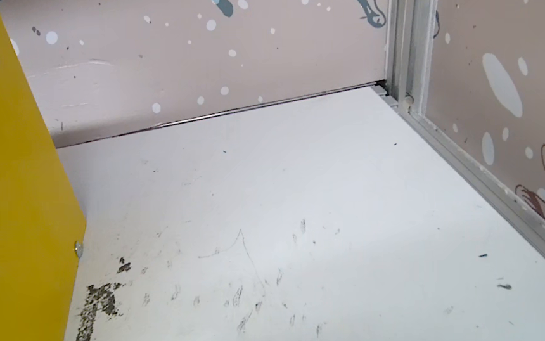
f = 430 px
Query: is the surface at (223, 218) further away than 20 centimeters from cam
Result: Yes.
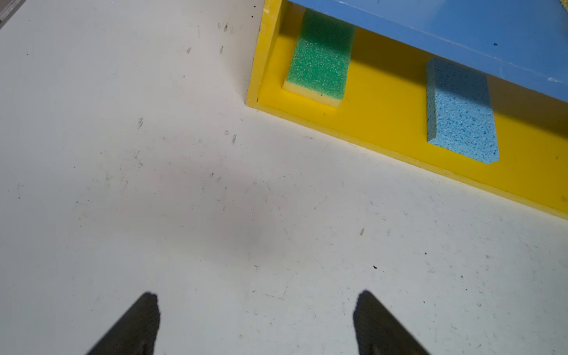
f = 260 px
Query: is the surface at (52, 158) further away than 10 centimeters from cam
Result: Yes.
